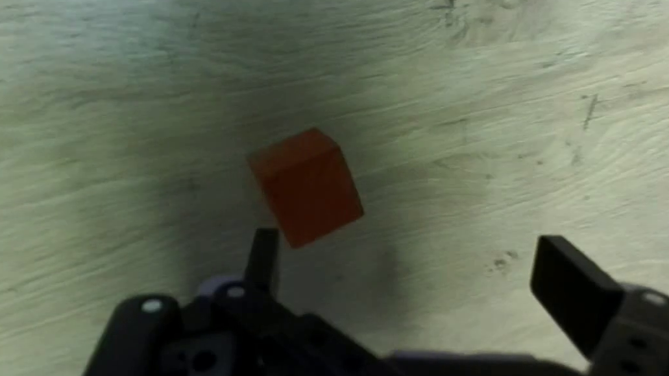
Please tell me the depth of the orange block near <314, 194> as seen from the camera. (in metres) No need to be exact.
approximately 0.21 m

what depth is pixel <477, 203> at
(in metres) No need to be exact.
approximately 0.30 m

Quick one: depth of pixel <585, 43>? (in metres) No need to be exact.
approximately 0.28 m

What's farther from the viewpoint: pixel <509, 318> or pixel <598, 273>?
pixel <509, 318>

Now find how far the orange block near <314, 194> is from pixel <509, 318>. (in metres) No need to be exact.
approximately 0.20 m

